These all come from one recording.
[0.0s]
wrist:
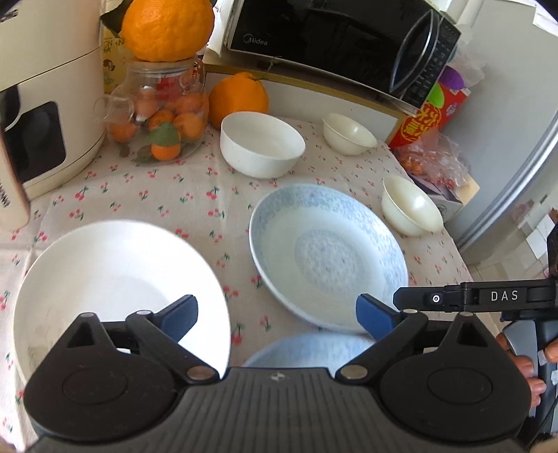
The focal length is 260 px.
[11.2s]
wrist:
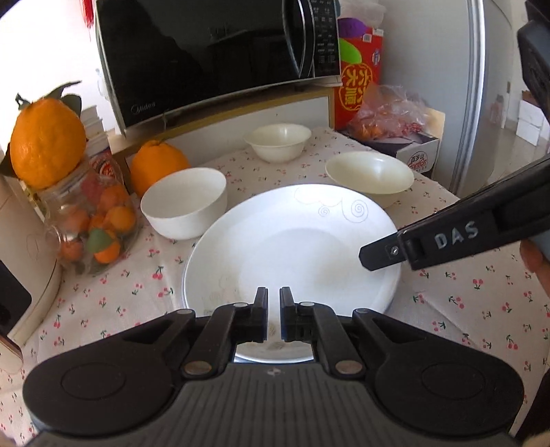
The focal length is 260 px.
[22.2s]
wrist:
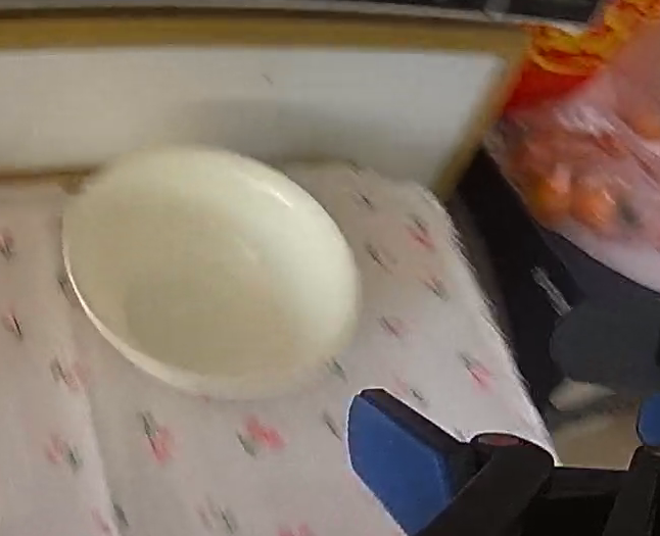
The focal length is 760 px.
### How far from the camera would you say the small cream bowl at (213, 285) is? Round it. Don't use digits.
thirteen inches

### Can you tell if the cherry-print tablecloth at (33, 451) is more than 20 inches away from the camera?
no

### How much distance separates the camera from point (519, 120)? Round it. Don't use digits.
twenty-five inches

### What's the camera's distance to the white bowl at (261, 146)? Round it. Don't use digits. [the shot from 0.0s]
fourteen inches

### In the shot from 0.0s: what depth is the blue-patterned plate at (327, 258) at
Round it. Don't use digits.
eleven inches

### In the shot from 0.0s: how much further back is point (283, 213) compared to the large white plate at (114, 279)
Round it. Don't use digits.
four inches

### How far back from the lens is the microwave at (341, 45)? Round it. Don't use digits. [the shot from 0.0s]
fourteen inches

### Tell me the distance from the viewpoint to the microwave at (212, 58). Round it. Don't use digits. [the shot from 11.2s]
fourteen inches

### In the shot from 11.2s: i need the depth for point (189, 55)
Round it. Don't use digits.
thirteen inches

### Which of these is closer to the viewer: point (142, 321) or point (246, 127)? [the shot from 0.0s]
point (142, 321)

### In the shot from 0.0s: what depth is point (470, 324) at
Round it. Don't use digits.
three inches

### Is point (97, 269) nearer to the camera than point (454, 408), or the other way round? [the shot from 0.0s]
point (454, 408)

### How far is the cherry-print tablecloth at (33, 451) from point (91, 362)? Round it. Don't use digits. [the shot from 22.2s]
two inches

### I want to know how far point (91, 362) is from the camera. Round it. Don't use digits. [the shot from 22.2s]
eleven inches

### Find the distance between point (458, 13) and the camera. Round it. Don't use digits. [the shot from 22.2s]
thirteen inches

